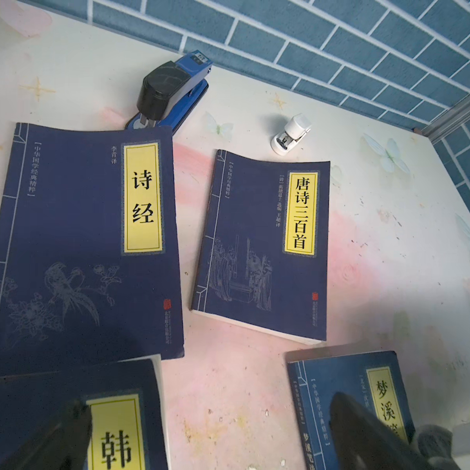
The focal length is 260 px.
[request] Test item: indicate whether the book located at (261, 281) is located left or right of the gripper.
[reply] Right
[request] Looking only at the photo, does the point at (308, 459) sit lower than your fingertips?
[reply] Yes
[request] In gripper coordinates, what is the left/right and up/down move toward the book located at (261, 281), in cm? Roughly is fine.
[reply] 5 cm to the right / 5 cm down
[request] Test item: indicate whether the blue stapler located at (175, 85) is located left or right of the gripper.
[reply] Left
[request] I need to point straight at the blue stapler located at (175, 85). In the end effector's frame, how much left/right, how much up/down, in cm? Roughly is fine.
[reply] 3 cm to the left / 11 cm up
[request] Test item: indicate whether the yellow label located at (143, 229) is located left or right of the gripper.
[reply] Left
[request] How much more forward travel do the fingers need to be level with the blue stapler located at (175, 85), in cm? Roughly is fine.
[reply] Approximately 21 cm
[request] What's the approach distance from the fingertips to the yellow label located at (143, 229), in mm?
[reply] Approximately 133 mm
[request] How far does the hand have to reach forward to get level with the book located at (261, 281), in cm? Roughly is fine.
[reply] Approximately 15 cm
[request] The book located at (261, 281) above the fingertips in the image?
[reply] Yes
